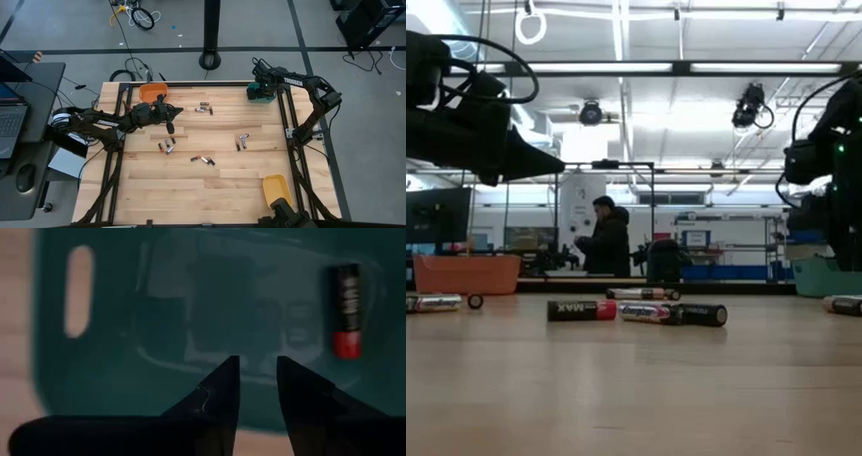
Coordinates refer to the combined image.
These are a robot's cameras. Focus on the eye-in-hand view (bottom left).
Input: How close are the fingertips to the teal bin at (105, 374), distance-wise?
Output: approx 94 millimetres
